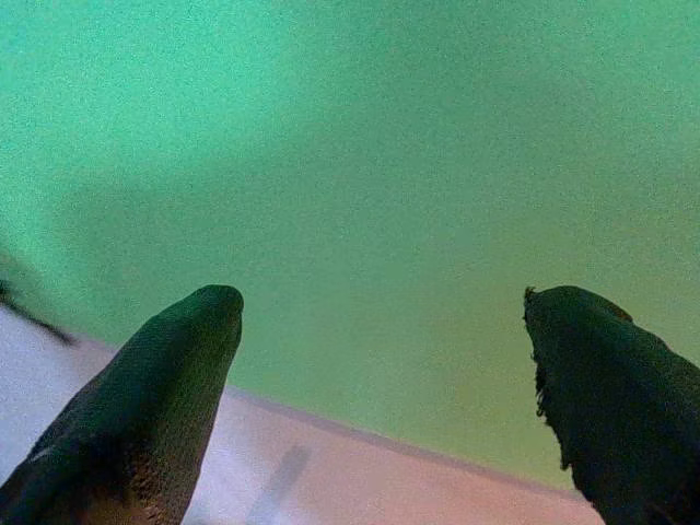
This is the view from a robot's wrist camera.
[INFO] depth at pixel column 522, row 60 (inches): 4.6
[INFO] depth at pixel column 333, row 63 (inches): 5.3
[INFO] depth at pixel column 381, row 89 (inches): 5.3
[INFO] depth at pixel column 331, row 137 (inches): 5.9
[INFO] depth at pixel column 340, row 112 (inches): 5.6
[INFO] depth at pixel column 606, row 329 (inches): 3.0
